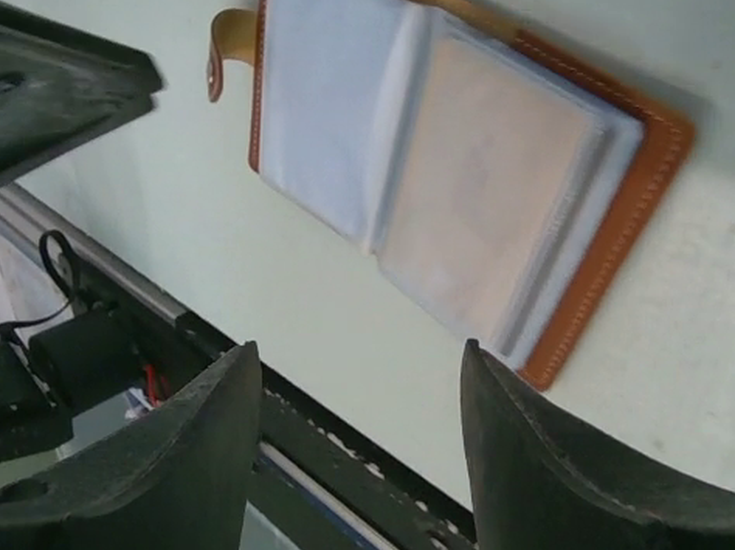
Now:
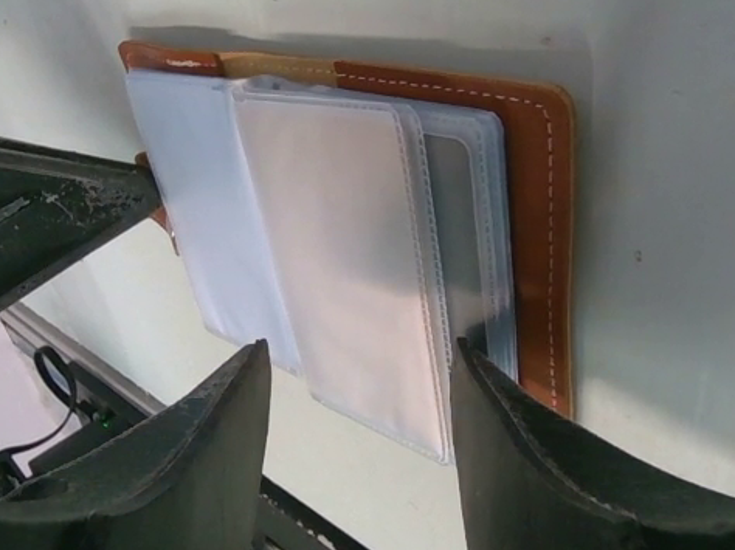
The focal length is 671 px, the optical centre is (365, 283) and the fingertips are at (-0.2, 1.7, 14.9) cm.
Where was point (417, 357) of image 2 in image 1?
[512, 280]
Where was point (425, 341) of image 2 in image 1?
[521, 271]
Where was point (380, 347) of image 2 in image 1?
[476, 260]
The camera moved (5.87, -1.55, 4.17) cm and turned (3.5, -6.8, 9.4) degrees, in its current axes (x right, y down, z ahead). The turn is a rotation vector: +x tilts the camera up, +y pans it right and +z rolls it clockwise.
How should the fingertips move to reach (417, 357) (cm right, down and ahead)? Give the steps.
In image 1: (512, 280)
Lens distortion: small
With the camera's turn undone = (512, 280) rotated by (-3.5, 6.8, -9.4) degrees = (599, 290)
Disparity in x = 599 - 417 = 182 px
Pixels from centre = 599 - 365 = 234 px
Depth = (focal length * move right - pixels from centre * move ahead) / disparity = (671 * 5.87 - 234 * 4.17) / 182 = (3938.77 - 975.78) / 182 = 2962.99 / 182 = 16.3 cm
Right of the camera = (x - centre x) * depth / focal length = (417 - 365) * 16.3 / 671 = 1.3 cm
Down from the camera = (y - centre y) * depth / focal length = (357 - 283) * 16.3 / 671 = 1.8 cm
Offset = (right, down, depth) - fingertips = (1.3, 1.8, 16.3) - (-0.2, 1.7, 14.9) = (1.5, 0.1, 1.4) cm
Would closing now pinch that exact spot? maybe
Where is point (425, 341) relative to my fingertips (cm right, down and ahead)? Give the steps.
In image 1: (521, 271)
Lens distortion: small
With the camera's turn undone = (521, 271) rotated by (-3.5, 6.8, -9.4) degrees = (606, 279)
Disparity in x = 606 - 425 = 181 px
Pixels from centre = 606 - 365 = 241 px
Depth = (focal length * move right - pixels from centre * move ahead) / disparity = (671 * 5.87 - 241 * 4.17) / 181 = (3938.77 - 1004.97) / 181 = 2933.8 / 181 = 16.2 cm
Right of the camera = (x - centre x) * depth / focal length = (425 - 365) * 16.2 / 671 = 1.4 cm
Down from the camera = (y - centre y) * depth / focal length = (341 - 283) * 16.2 / 671 = 1.4 cm
Offset = (right, down, depth) - fingertips = (1.4, 1.4, 16.2) - (-0.2, 1.7, 14.9) = (1.6, -0.3, 1.3) cm
Would closing now pinch that exact spot? maybe
